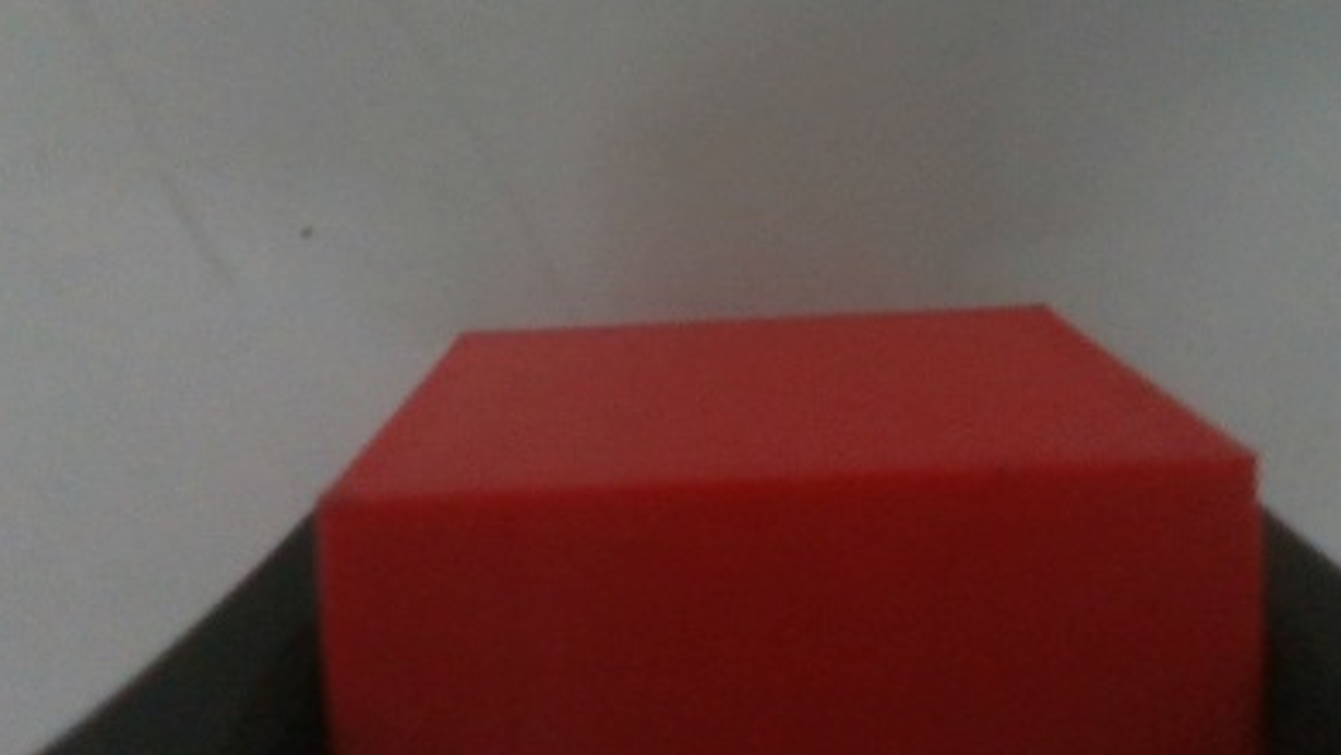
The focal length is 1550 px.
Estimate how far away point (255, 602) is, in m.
0.094
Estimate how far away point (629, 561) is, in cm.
9.3
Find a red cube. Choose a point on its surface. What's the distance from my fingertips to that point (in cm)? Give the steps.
Where the fingertips would meet: at (789, 559), depth ~ 11.9 cm
Red cube: at (787, 557), depth ~ 9.4 cm
Ahead = object depth - fingertip depth = 9.4 - 11.9 = -2.5 cm
Right of the fingertips ~ -0.1 cm
Down from the fingertips ~ -0.6 cm
Distance = sqrt(ahead**2 + right**2 + down**2) = sqrt((-2.5)**2 + (-0.1)**2 + (-0.6)**2) = 2.6 cm
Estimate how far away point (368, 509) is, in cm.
9.3
